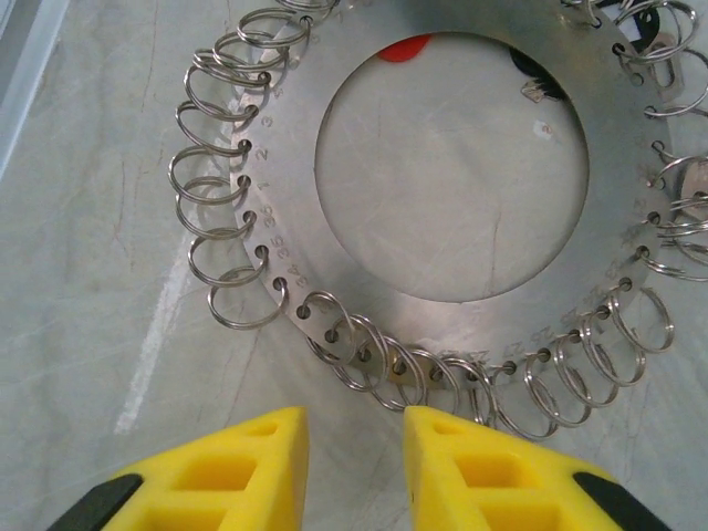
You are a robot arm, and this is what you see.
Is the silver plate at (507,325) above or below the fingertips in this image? above
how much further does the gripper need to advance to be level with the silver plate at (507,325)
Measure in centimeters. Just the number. 4.6
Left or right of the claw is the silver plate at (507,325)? right
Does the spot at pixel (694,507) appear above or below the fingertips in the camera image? below
